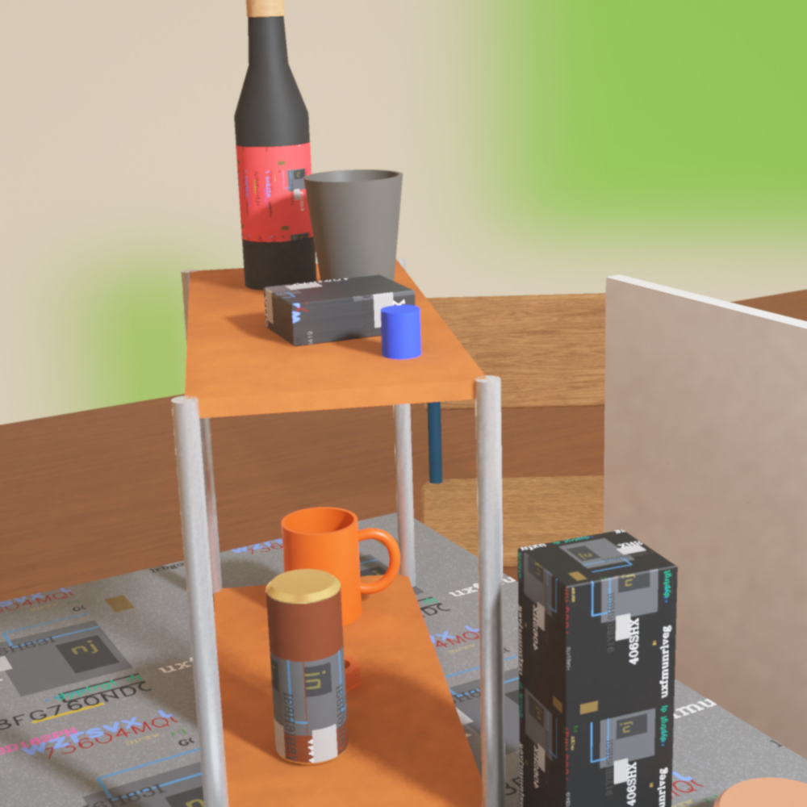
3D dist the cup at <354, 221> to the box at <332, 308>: 10.1 cm.
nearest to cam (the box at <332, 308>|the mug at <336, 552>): The box.
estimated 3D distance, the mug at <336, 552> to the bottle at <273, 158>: 34.1 cm.
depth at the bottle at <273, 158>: 110.1 cm.
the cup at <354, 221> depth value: 102.3 cm.
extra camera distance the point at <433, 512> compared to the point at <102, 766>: 171.2 cm.
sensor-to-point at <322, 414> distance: 502.4 cm.
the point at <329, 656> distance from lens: 98.3 cm.
